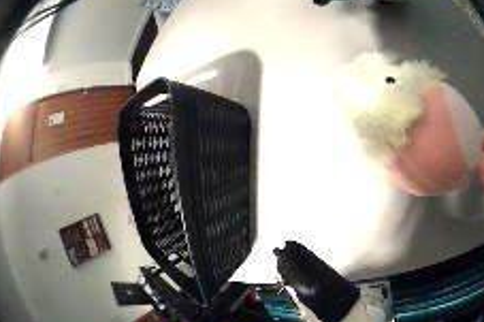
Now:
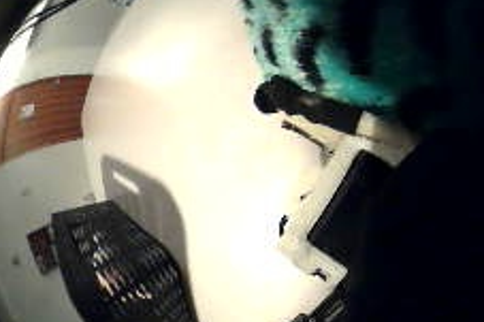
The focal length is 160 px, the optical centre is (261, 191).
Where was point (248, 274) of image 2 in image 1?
[312, 71]
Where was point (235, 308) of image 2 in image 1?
[303, 125]
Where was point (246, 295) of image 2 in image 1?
[312, 96]
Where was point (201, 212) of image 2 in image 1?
[276, 48]
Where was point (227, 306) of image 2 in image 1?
[294, 130]
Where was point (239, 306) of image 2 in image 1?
[307, 118]
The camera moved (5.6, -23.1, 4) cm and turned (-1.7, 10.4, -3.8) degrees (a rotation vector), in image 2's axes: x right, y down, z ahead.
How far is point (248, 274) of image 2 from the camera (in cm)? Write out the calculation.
Same point in image 1: (312, 71)
Lens distortion: too large to triangulate
Depth ≈ 13.4 cm
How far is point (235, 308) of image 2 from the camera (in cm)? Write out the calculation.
Same point in image 1: (303, 125)
Lens distortion: too large to triangulate
Depth ≈ 16.4 cm
